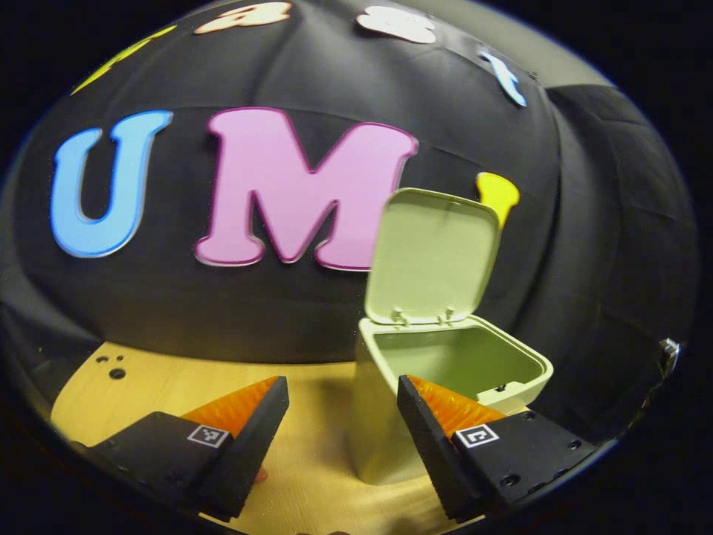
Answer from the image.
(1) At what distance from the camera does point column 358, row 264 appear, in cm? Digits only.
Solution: 42.4
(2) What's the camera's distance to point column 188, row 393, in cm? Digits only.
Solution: 34.7
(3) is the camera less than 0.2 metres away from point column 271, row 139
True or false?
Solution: false
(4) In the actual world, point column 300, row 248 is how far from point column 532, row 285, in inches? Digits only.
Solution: 25.3
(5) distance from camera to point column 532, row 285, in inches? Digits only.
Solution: 22.0
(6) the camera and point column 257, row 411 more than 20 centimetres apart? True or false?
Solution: false
